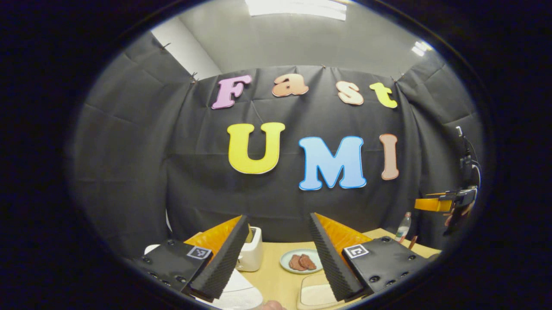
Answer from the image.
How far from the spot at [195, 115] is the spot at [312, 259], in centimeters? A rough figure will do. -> 126 cm.
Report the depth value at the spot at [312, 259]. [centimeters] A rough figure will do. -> 47 cm.
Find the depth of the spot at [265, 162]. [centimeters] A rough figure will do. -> 76 cm.
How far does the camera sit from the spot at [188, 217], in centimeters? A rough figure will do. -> 72 cm.
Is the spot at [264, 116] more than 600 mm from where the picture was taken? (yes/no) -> Yes.
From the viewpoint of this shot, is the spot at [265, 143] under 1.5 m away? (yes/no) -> Yes.
